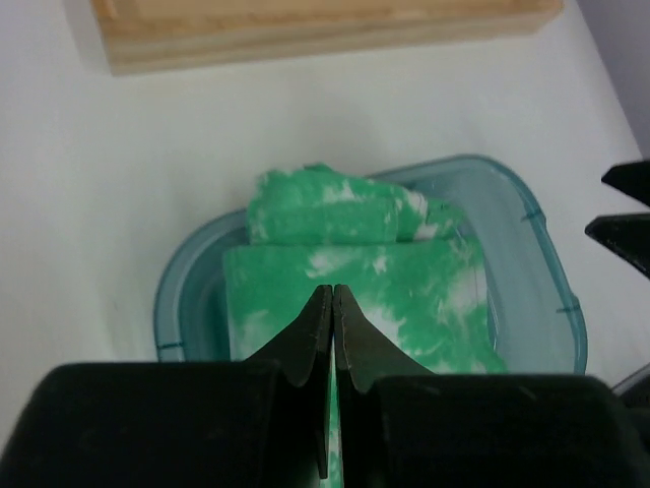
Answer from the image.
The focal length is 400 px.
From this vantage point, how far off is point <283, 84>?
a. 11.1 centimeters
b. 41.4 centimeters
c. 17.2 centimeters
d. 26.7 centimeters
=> b. 41.4 centimeters
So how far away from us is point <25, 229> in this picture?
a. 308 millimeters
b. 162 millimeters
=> a. 308 millimeters
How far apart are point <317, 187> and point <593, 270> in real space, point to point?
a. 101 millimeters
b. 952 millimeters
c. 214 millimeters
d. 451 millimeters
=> d. 451 millimeters
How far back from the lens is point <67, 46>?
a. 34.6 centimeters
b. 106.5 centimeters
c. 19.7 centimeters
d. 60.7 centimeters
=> a. 34.6 centimeters
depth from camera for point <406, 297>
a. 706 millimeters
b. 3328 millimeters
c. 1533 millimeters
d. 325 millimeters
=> d. 325 millimeters
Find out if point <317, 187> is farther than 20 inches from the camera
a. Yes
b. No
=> b. No
